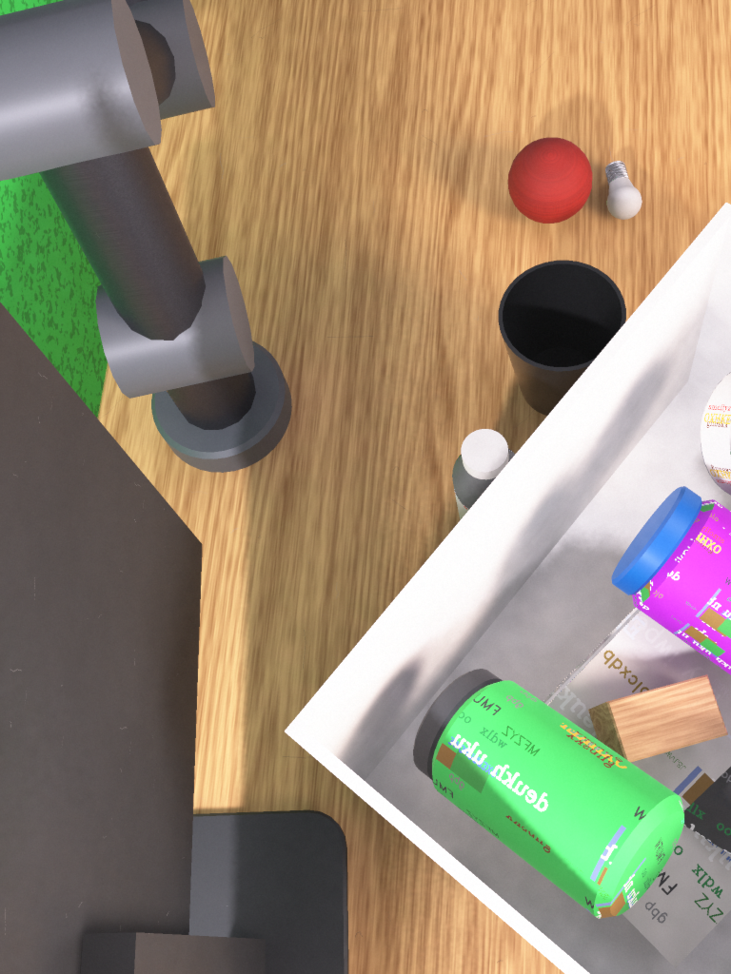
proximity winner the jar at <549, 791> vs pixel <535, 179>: jar at <549, 791>
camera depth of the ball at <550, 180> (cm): 90.9
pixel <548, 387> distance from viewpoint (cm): 83.8
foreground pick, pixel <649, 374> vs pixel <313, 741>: pixel <313, 741>
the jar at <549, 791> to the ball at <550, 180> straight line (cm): 49.2
